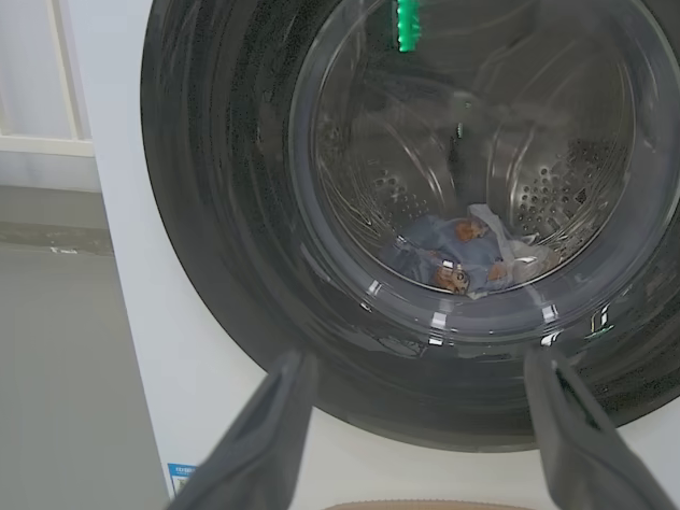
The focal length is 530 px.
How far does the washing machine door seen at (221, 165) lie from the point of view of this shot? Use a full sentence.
From where the picture was taken, the washing machine door seen at (221, 165) is about 0.397 m away.

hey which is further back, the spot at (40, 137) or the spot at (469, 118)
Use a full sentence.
Comparing the spot at (40, 137) with the spot at (469, 118), the object at greater depth is the spot at (40, 137).

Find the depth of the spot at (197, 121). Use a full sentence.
The z-distance from the camera to the spot at (197, 121) is 0.378 m.

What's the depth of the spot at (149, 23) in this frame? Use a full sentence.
The spot at (149, 23) has a depth from the camera of 0.358 m.

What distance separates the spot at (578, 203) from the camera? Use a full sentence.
The distance from the camera to the spot at (578, 203) is 0.428 m.

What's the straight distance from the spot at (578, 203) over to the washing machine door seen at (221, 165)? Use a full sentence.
The segment joining the spot at (578, 203) and the washing machine door seen at (221, 165) has a length of 0.289 m.

